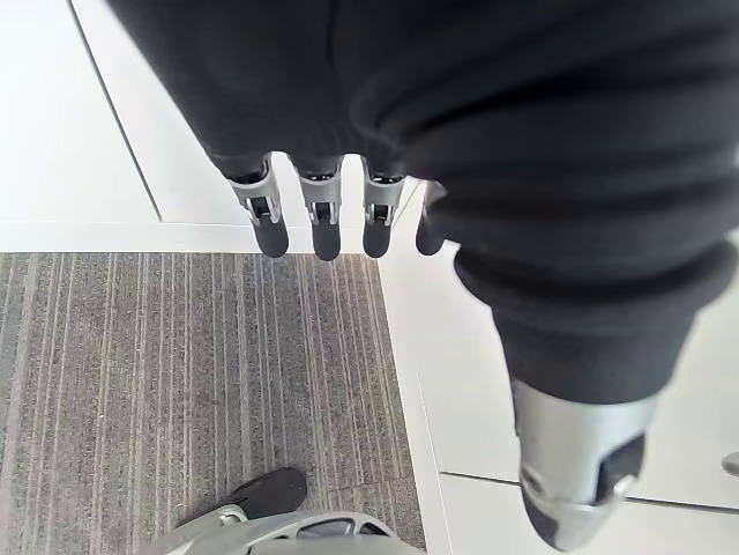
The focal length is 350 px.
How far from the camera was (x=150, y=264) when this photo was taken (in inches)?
23.23

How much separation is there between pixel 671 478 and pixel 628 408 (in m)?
0.202

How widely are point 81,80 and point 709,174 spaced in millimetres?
421

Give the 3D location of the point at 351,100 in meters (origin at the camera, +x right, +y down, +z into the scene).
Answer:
(-0.006, -0.037, 0.069)

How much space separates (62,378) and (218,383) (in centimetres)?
20.7

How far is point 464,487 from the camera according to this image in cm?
45.8

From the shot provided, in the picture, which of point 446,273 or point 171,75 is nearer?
point 171,75

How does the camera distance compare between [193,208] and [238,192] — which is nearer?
[238,192]

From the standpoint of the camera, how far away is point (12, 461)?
0.446m

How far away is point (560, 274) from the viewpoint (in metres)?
0.063

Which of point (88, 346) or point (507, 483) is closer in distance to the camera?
point (507, 483)

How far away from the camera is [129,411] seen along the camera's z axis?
0.504 metres

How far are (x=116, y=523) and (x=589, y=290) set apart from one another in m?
0.631

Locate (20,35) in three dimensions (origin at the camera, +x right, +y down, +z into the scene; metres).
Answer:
(-0.266, -0.185, 0.250)

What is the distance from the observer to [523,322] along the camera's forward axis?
6.9cm

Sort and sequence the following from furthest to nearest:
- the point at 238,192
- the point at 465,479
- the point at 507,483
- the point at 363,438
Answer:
1. the point at 363,438
2. the point at 465,479
3. the point at 507,483
4. the point at 238,192

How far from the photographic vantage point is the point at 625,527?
0.241 metres

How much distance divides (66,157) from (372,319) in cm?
47.5

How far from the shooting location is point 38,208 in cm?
46.3

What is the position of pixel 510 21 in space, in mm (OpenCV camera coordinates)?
(16, -32, 43)

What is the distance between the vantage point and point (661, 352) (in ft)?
0.218

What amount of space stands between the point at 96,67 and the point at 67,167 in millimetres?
170

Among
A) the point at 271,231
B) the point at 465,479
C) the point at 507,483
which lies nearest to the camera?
the point at 271,231
